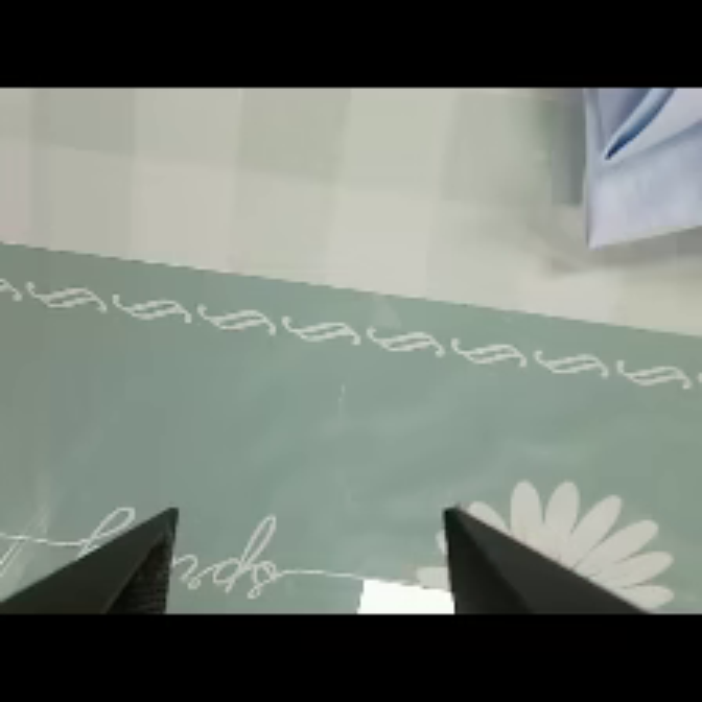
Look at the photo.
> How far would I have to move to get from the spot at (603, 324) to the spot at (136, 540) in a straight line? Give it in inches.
9.0
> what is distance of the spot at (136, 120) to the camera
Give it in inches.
11.3
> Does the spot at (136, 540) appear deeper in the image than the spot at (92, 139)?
no
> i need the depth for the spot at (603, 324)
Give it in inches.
12.2
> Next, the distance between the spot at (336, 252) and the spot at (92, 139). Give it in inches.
4.3
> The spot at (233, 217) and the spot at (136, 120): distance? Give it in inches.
2.1
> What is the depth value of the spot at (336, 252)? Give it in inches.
11.8
